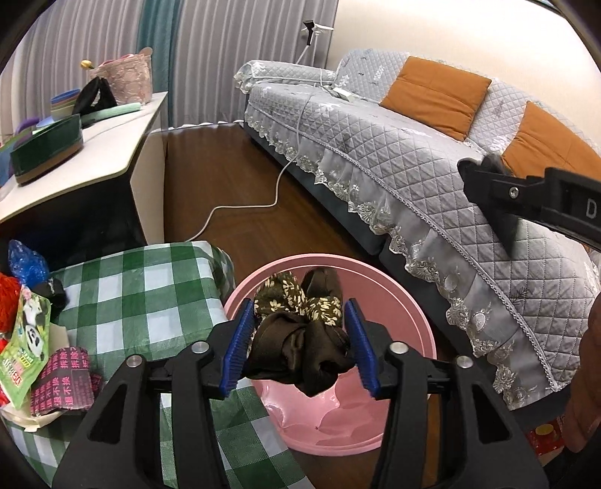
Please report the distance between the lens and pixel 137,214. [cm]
20.9 centimetres
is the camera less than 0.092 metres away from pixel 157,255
no
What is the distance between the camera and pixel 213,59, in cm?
131.5 centimetres
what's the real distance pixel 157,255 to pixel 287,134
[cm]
85.0 centimetres
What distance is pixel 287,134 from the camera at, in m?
0.910 metres
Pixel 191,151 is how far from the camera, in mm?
1248 millimetres
